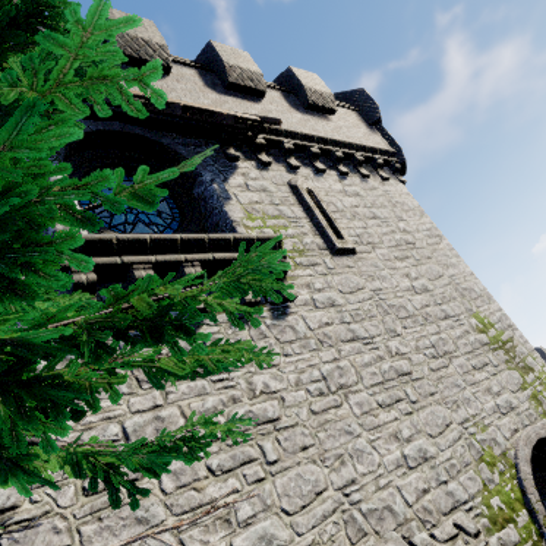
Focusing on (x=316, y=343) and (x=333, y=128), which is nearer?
(x=316, y=343)

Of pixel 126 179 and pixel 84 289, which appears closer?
pixel 84 289

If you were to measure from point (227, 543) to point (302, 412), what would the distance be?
7.59 ft

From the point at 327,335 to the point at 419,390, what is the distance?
2.27 m

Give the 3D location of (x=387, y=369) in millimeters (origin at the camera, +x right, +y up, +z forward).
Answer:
(2389, -1983, 9454)

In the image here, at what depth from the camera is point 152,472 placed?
114 inches

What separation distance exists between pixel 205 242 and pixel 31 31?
5.70 metres

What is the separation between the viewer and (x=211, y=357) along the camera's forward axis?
8.74ft

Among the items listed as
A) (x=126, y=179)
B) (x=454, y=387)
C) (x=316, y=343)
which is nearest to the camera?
(x=316, y=343)

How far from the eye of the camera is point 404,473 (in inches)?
313

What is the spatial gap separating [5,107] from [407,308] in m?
9.94

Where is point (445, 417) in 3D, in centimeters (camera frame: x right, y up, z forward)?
(356, -296, 926)

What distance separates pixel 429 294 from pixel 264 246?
11017mm

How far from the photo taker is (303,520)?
6720 mm

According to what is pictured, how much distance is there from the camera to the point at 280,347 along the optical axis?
8639mm

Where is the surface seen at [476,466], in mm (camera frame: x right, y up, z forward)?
(3983, -3761, 8745)

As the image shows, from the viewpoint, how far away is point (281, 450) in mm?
7300

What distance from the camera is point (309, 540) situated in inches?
259

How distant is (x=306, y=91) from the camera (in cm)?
1534

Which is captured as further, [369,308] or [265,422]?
[369,308]

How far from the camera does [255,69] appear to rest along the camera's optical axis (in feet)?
46.8

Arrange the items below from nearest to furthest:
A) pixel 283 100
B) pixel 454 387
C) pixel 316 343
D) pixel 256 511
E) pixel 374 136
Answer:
pixel 256 511 < pixel 316 343 < pixel 454 387 < pixel 283 100 < pixel 374 136

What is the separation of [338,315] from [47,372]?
768 centimetres
